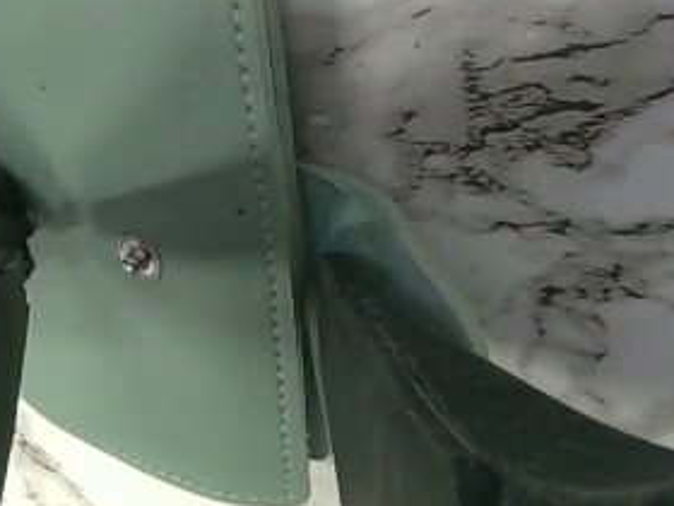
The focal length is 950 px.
whether point (357, 495) is farther from the viewer than point (509, 237)
Return a boolean.

false

What is the Euclidean distance between point (179, 242) and point (552, 348)?

about 5.8 centimeters

Give the 3D distance separating point (670, 379) and point (107, 367).

about 9.7 centimeters

How far away does point (107, 367) sit from the point where this was shot?

about 17.8 centimeters

Work out how far point (213, 126) is from point (509, 237).

about 4.4 centimeters

How far is point (213, 126) from me, looking through this camera?

about 13.2 centimeters

